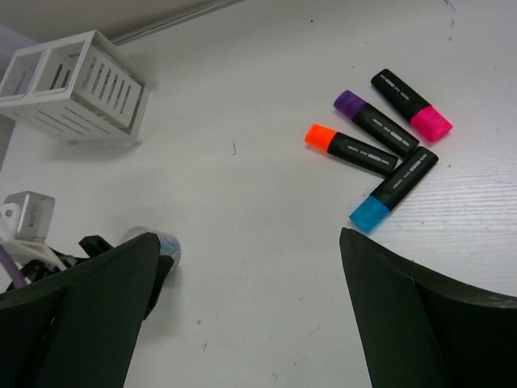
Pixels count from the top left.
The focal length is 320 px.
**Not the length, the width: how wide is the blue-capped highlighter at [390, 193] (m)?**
Just about 0.026m.

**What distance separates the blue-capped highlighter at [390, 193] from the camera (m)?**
The depth is 0.318m.

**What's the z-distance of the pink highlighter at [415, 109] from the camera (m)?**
0.334m.

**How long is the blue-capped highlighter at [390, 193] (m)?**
Around 0.104m long.

